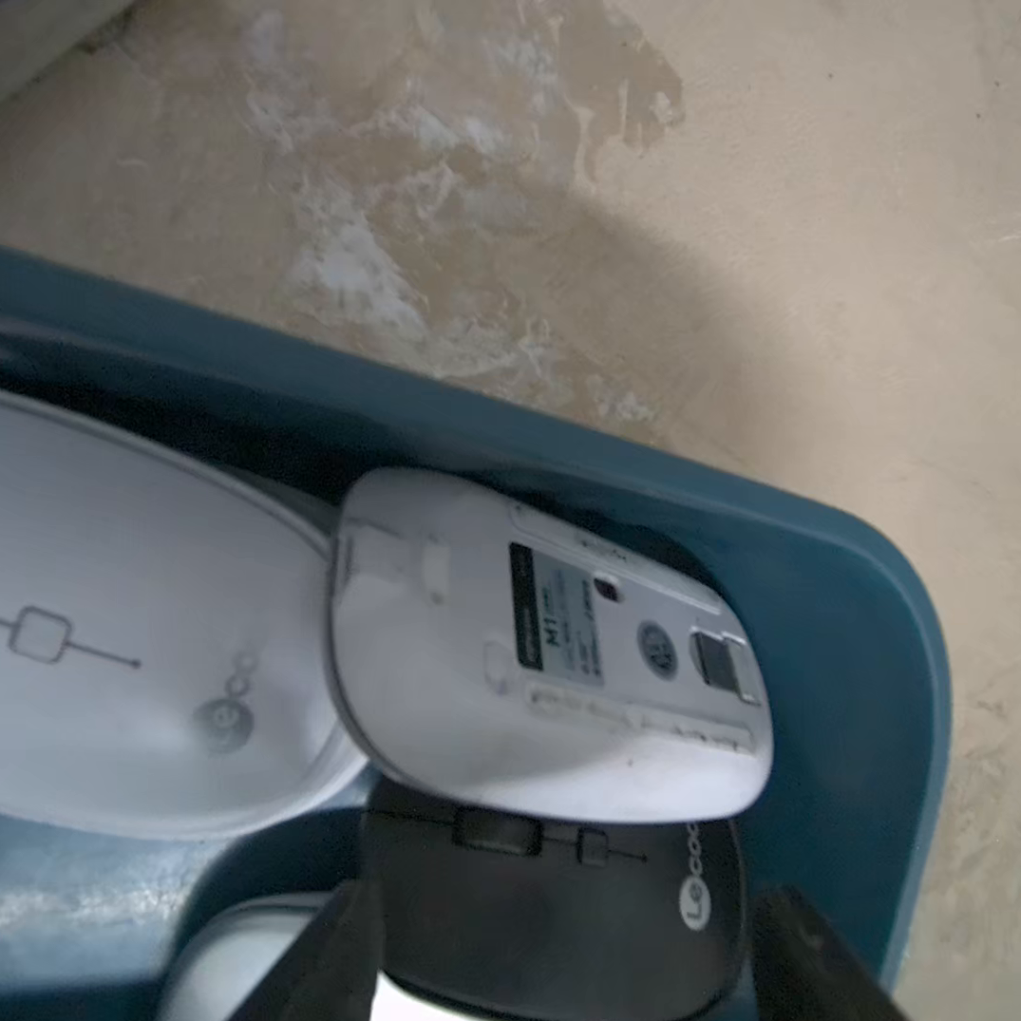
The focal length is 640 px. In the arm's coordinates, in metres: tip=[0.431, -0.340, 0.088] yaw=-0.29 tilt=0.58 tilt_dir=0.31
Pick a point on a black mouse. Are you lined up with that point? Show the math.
Black mouse: pixel (549, 929)
Going straight down, the gripper lands at: (506, 821)
Error right in the picture ~ 0.006 m
Error up in the picture ~ -0.019 m
Picture right, in the arm's axes = (cos(yaw), sin(yaw)) = (cos(-0.29), sin(-0.29)) = (0.958, -0.286)
Picture up, in the arm's axes = (-sin(yaw), cos(yaw)) = (0.286, 0.958)
Move = error right * picture right + error up * picture up = 0.006 * (0.958, -0.286) + (-0.019) * (0.286, 0.958) = (0.000, -0.020) m
New position = tip + move = (0.431, -0.340) + (0.000, -0.020) = (0.431, -0.360) m
Length of the move = sqrt(0.000**2 + (-0.020)**2) = 0.02000 m
Lined up (within 0.02 m)? 0.02000 >= 0.02, so no
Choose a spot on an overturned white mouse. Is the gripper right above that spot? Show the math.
Overturned white mouse: pixel (540, 640)
Going straight down, the gripper lands at: (506, 821)
Error right in the picture ~ 0.004 m
Error up in the picture ~ 0.033 m
Picture right, in the arm's axes = (cos(yaw), sin(yaw)) = (cos(-0.29), sin(-0.29)) = (0.958, -0.286)
Picture up, in the arm's axes = (-sin(yaw), cos(yaw)) = (0.286, 0.958)
Move = error right * picture right + error up * picture up = 0.004 * (0.958, -0.286) + 0.033 * (0.286, 0.958) = (0.013, 0.030) m
New position = tip + move = (0.431, -0.340) + (0.013, 0.030) = (0.444, -0.310) m
Length of the move = sqrt(0.013**2 + 0.030**2) = 0.033 m
Lined up (within 0.02 m)? 0.033 >= 0.02, so no
